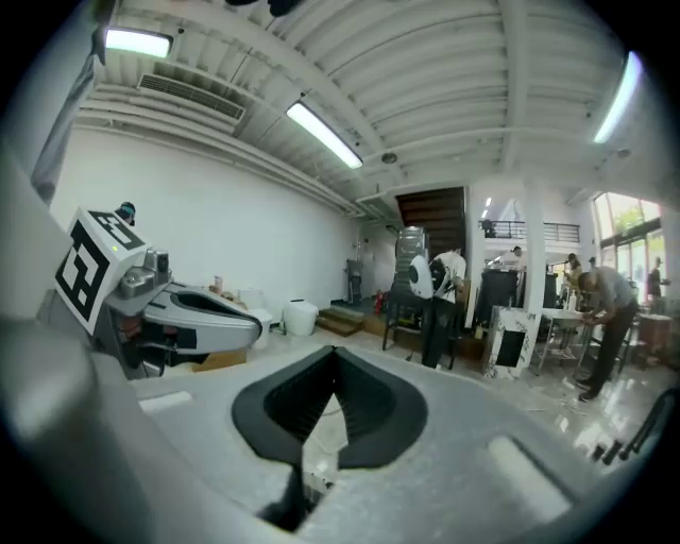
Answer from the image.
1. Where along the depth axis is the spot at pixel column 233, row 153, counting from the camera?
~1.62 meters
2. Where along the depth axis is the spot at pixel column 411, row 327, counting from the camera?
~2.19 meters
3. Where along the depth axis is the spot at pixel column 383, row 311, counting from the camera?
~3.34 meters
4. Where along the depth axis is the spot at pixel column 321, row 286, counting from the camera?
~3.42 meters
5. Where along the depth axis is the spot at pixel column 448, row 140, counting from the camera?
~1.54 meters
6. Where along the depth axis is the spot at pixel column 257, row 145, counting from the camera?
~2.00 meters
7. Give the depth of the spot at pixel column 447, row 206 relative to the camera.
~2.74 meters
